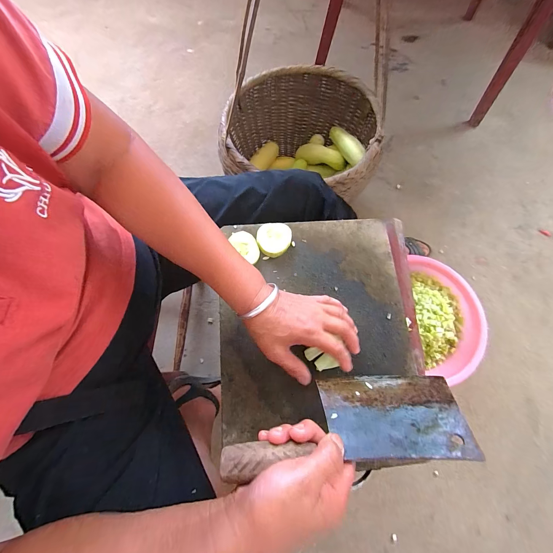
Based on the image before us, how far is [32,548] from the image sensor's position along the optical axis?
0.217 metres

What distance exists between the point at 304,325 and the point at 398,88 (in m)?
1.195

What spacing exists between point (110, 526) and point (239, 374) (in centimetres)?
18.6

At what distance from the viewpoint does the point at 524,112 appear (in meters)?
1.034

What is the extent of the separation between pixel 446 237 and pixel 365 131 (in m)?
0.435

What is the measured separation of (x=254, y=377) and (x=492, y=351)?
773 millimetres

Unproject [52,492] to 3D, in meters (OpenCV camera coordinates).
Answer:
(-0.238, 0.230, 0.281)

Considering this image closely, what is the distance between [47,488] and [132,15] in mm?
1627

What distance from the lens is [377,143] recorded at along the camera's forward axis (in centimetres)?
59.2

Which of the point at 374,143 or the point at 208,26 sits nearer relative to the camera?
the point at 374,143

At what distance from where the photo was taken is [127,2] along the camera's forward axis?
45.41 inches

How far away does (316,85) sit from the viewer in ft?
2.392

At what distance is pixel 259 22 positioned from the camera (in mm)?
1092

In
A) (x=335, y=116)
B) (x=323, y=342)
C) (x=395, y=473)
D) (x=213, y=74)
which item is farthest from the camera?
(x=213, y=74)

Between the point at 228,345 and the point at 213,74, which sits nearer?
the point at 228,345

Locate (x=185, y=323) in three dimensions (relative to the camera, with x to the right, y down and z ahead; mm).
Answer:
(-248, 129, 716)

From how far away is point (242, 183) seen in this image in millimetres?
445

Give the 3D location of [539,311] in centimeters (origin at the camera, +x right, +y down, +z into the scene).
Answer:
(81.6, 10.9, 81.8)

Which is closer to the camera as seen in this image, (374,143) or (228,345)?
(228,345)

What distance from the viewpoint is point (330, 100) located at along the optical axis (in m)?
0.750

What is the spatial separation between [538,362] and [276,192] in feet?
2.954

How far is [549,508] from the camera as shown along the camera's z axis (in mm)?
636

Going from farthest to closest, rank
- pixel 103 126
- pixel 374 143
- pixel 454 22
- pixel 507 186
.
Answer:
1. pixel 454 22
2. pixel 507 186
3. pixel 374 143
4. pixel 103 126
